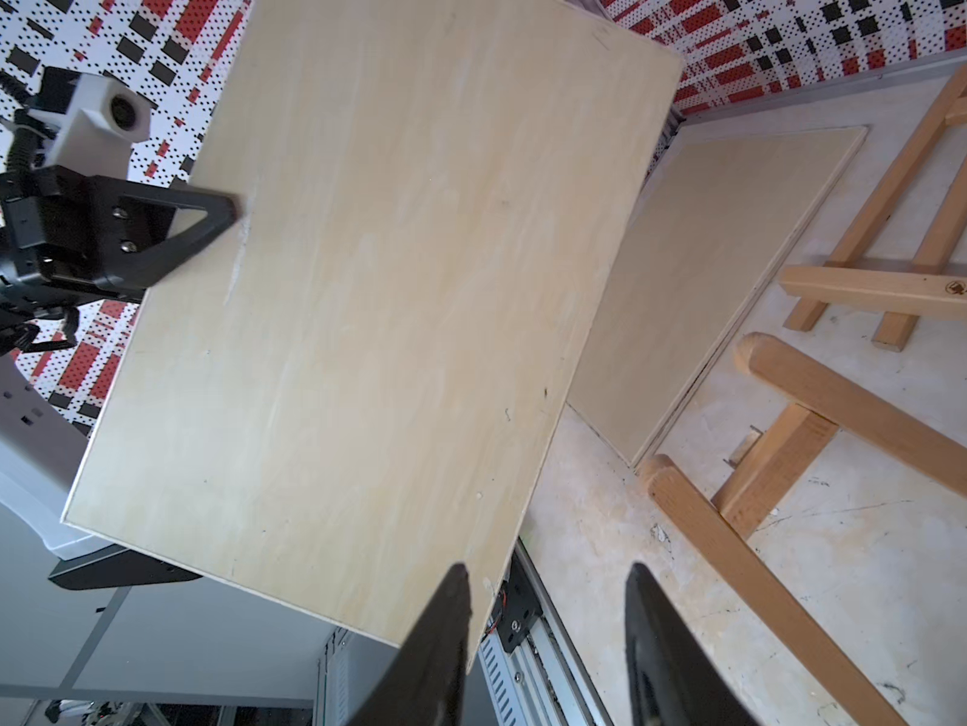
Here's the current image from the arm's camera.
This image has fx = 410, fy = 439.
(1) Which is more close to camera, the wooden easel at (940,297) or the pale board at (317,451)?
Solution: the pale board
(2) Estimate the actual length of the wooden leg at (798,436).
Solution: ~0.060 m
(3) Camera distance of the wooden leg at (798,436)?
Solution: ~0.184 m
